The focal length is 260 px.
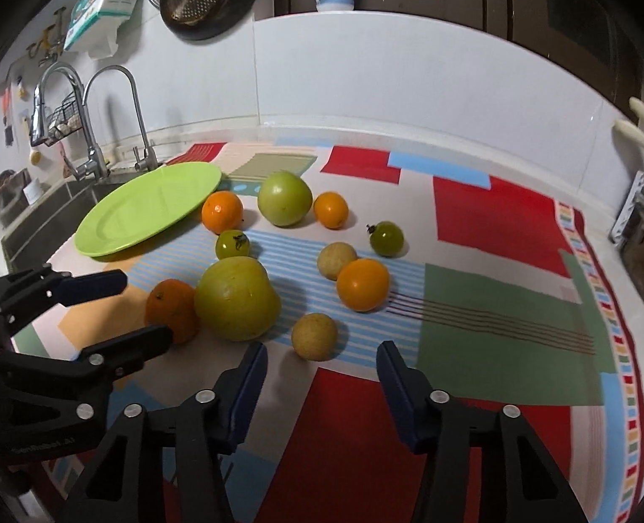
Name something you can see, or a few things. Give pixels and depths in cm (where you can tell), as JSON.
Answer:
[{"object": "patchwork-patterned cloth", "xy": [503, 222], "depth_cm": 25.6}, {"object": "wire rack", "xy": [61, 117]}, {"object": "dark sink", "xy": [40, 214]}]

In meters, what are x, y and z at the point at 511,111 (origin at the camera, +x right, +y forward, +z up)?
(0.285, 0.264, 0.234)

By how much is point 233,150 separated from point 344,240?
1.033 feet

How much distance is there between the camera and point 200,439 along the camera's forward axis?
51mm

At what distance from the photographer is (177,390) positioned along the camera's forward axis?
0.124m

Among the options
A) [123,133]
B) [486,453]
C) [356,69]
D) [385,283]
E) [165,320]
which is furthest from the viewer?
[123,133]

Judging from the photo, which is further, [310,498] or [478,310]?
[478,310]

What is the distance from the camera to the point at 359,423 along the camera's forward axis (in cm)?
11.5

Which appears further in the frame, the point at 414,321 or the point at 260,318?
the point at 414,321

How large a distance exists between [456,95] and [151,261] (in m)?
0.443

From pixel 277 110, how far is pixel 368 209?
10.88 inches

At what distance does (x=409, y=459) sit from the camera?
98 millimetres

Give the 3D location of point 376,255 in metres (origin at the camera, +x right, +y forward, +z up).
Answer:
(0.045, 0.212, 0.005)

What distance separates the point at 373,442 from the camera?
0.350 feet

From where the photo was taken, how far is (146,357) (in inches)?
4.12

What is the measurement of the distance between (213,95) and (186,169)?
190 mm

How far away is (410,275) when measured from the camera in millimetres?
196

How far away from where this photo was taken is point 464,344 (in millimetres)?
148
